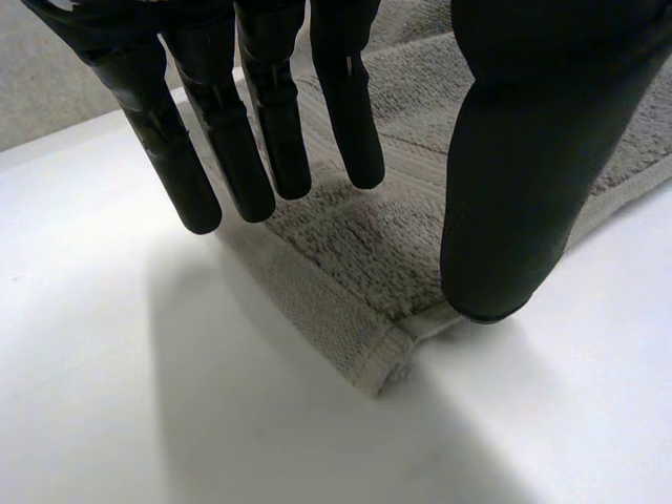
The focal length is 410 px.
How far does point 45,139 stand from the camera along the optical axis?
0.52 meters

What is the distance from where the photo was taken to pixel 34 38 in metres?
0.51

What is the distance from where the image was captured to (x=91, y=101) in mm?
560

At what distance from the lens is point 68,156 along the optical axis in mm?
455

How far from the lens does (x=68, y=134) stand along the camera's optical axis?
0.51 metres

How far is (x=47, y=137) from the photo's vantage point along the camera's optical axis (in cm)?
52.4

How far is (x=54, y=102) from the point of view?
0.54 m

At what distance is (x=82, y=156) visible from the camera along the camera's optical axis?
17.67 inches

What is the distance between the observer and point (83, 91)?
551mm

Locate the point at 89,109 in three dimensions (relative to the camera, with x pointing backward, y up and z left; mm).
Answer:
(-563, 201, 341)
